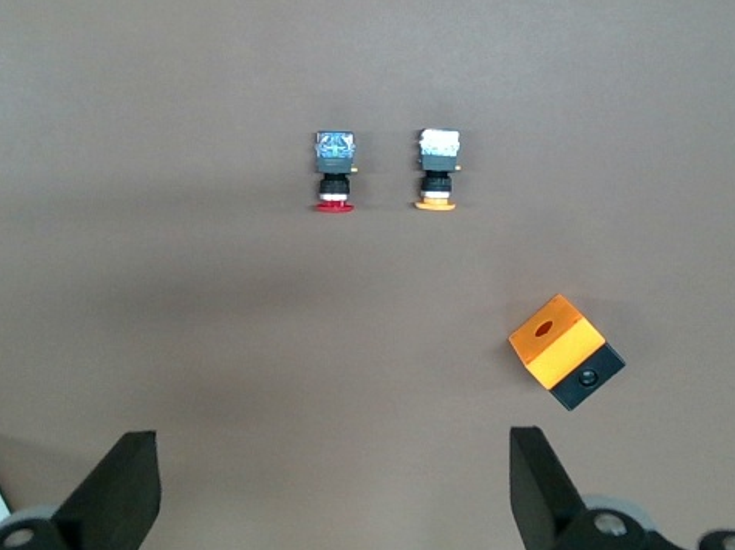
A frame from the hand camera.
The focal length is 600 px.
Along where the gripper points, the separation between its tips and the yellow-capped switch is 37.5 centimeters.
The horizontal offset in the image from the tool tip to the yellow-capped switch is 19.0 centimeters right.
